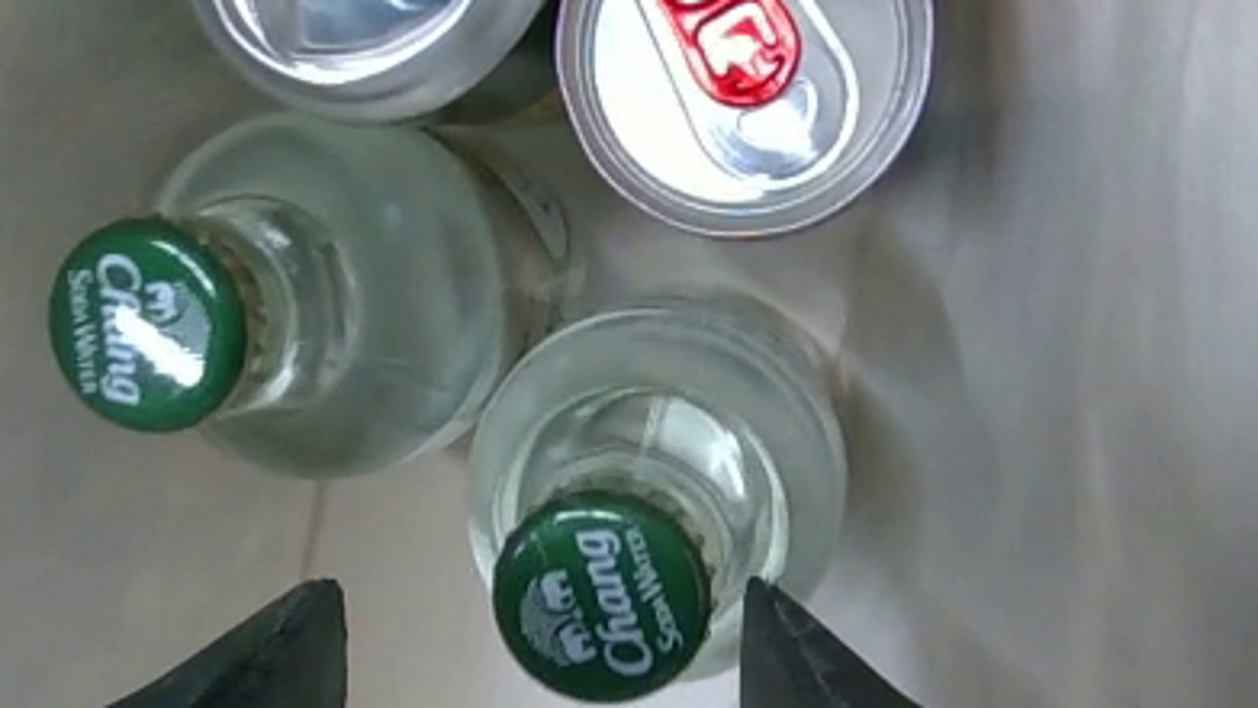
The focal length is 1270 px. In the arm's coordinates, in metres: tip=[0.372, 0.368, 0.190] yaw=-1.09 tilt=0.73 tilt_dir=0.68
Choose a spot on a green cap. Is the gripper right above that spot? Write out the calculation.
Green cap: pixel (603, 603)
Going straight down, the gripper lands at: (546, 598)
Gap right in the image: about 0.007 m
Gap up in the image: about 0.000 m
Image right, in the arm's axes = (cos(yaw), sin(yaw)) = (cos(-1.09), sin(-1.09)) = (0.462, -0.887)
Image up, in the arm's axes = (-sin(yaw), cos(yaw)) = (0.887, 0.462)
Move = gap right * image right + gap up * image up = 0.007 * (0.462, -0.887) + 0.000 * (0.887, 0.462) = (0.003, -0.006) m
Target = tip + move = (0.372, 0.368) + (0.003, -0.006) = (0.375, 0.362) m
Distance to move = sqrt(0.003^2 + (-0.006)^2) = 0.007 m
Lined up (within 0.02 m)? 0.007 < 0.02, so yes
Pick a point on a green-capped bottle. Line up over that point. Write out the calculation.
Green-capped bottle: pixel (333, 291)
Going straight down, the gripper lands at: (546, 598)
Gap right in the image: about -0.037 m
Gap up in the image: about 0.036 m
Image right, in the arm's axes = (cos(yaw), sin(yaw)) = (cos(-1.09), sin(-1.09)) = (0.462, -0.887)
Image up, in the arm's axes = (-sin(yaw), cos(yaw)) = (0.887, 0.462)
Move = gap right * image right + gap up * image up = -0.037 * (0.462, -0.887) + 0.036 * (0.887, 0.462) = (0.015, 0.049) m
Target = tip + move = (0.372, 0.368) + (0.015, 0.049) = (0.387, 0.417) m
Distance to move = sqrt(0.015^2 + 0.049^2) = 0.051 m
Already lined up (within 0.02 m)? 0.051 >= 0.02, so no
